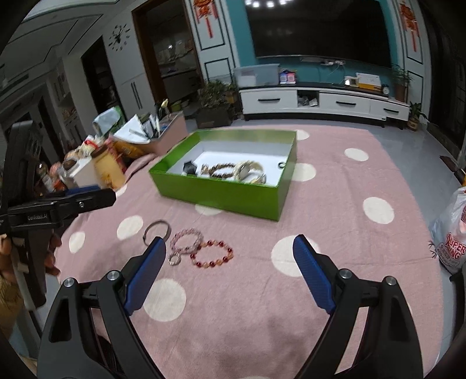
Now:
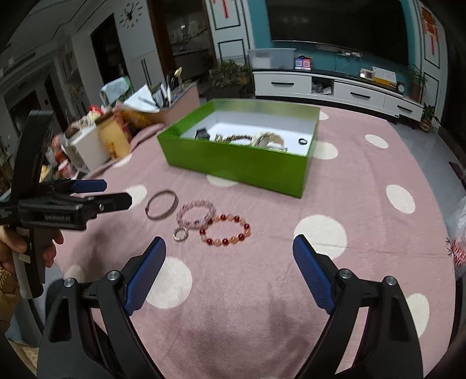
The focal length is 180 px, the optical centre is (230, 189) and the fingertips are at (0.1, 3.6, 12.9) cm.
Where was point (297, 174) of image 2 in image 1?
[272, 201]
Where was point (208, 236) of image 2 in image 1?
[197, 260]
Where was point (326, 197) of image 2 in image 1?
[302, 218]
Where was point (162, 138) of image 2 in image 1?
[153, 173]
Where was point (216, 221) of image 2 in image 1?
[204, 246]
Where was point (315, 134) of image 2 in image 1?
[294, 157]
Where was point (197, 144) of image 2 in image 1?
[185, 179]
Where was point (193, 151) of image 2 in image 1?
[181, 184]
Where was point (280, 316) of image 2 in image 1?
[260, 324]
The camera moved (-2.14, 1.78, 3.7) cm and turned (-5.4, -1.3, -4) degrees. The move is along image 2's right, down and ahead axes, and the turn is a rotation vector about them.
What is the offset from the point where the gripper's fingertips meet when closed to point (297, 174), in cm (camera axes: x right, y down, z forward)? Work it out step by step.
Match in image 1: (272, 201)
Lens distortion: too large to triangulate
Depth by eye ≈ 22.4 cm
Right of the camera ≈ 8.7 cm
Down from the camera ≈ -1.9 cm
From the fingertips = (right, down, depth) - fingertips = (8.7, -1.9, 22.4) - (0.1, 3.6, 12.9) = (8.6, -5.5, 9.5) cm
Between the fingers? no
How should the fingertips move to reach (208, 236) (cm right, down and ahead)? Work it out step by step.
Match in image 1: (197, 260)
Lens distortion: too large to triangulate
Depth by eye ≈ 22.9 cm
Right of the camera ≈ -2.9 cm
Down from the camera ≈ 6.2 cm
From the fingertips = (right, down, depth) - fingertips = (-2.9, 6.2, 22.9) - (0.1, 3.6, 12.9) = (-3.0, 2.6, 10.0) cm
Between the fingers? no
